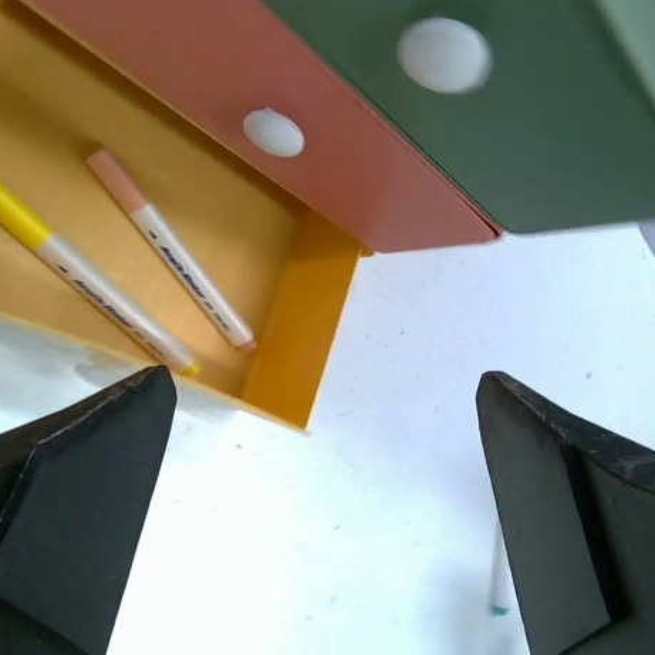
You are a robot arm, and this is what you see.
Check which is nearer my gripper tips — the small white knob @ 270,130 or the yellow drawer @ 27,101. the small white knob
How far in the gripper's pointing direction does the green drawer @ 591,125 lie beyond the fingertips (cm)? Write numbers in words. five centimetres
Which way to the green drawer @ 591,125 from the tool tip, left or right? right
